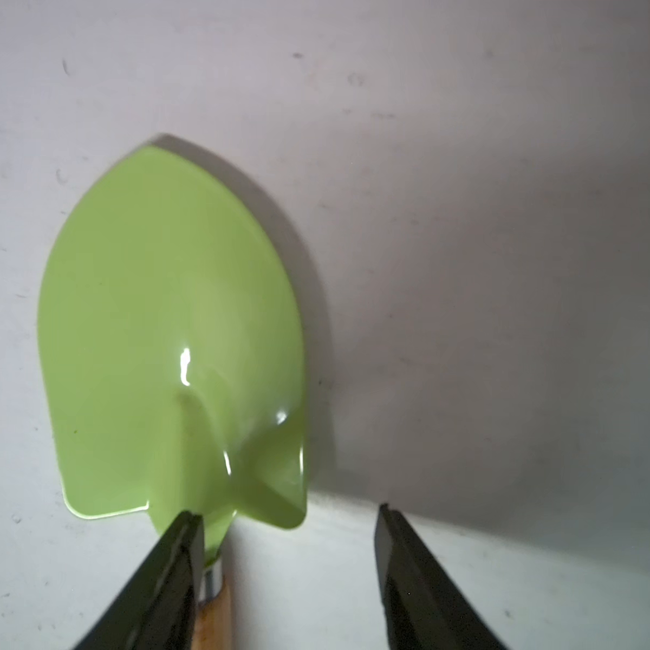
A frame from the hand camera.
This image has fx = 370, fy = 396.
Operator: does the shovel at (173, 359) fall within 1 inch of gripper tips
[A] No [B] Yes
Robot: A
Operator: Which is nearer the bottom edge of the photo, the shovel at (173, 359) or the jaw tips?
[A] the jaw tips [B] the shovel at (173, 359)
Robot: A
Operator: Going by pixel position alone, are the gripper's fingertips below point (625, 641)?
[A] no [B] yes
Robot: A
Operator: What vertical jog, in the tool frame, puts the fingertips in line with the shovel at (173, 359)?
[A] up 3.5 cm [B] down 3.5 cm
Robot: A
